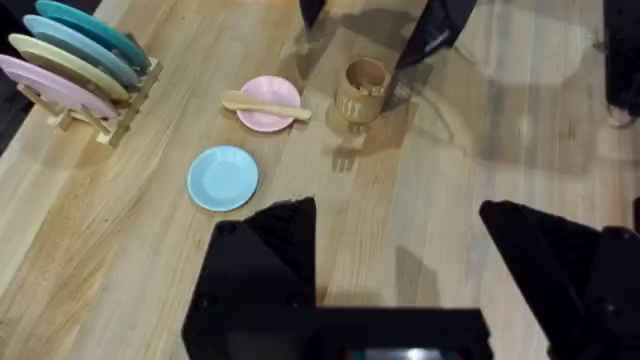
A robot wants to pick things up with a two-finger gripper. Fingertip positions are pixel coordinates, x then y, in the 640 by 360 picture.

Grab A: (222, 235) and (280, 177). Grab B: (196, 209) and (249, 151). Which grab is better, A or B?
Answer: B

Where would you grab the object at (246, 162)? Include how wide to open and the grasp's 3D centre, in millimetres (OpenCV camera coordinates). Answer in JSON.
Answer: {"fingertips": [[188, 199], [259, 160]], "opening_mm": 90, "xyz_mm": [-106, -4, 417]}

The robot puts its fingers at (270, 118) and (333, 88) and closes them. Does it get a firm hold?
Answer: No

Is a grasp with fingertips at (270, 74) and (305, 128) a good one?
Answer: Yes

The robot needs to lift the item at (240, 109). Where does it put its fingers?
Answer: [[238, 127], [303, 96]]

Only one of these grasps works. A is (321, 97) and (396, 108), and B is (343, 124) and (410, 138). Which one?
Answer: A

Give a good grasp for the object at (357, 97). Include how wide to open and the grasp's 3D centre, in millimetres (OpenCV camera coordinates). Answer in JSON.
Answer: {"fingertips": [[329, 85], [393, 98]], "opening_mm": 78, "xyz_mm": [53, -108, 432]}

